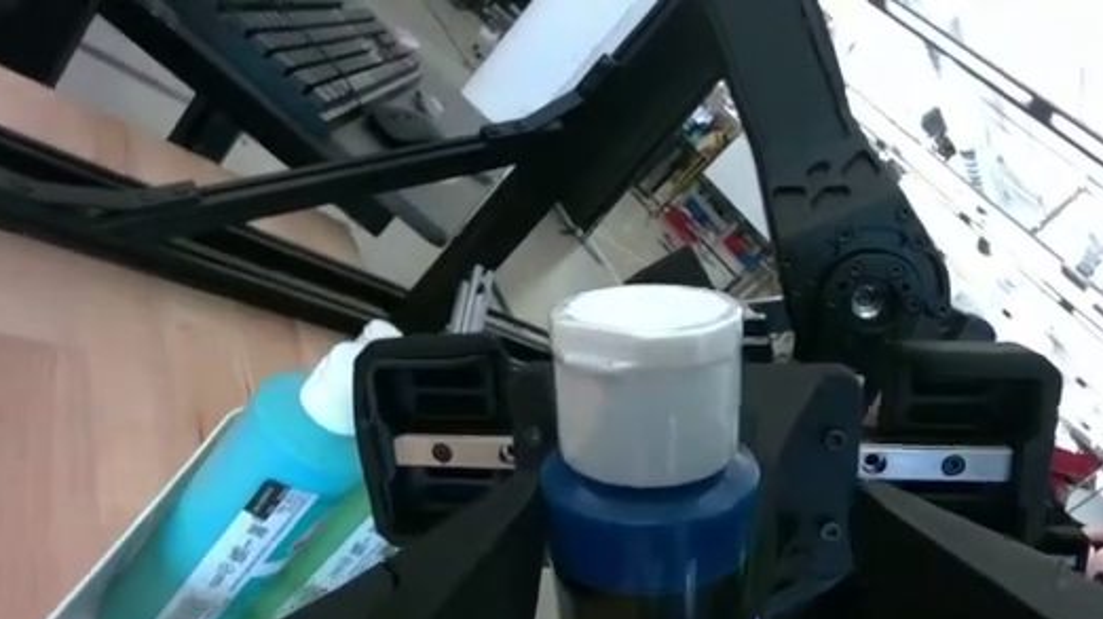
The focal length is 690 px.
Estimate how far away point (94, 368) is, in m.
0.361
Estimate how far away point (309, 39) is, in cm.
66.5
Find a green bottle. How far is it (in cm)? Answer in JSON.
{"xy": [347, 548], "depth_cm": 29.2}
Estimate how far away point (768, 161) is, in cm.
24.3
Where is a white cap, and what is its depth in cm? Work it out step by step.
Pixel: (647, 339)
Edges: (556, 386), (738, 386)
Span in pixels = 738 - 556 = 182 px
True span ≈ 2.5 cm
Depth = focal length * true span / span in pixels = 690 * 2.5 / 182 = 9.5 cm
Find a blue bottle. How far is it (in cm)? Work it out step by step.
Pixel: (277, 474)
Edges: (209, 454), (309, 532)
Span in pixels = sqrt((309 - 209)^2 + (532 - 454)^2) = 127 px
True span ≈ 4.6 cm
Depth = focal length * true span / span in pixels = 690 * 4.6 / 127 = 25.0 cm
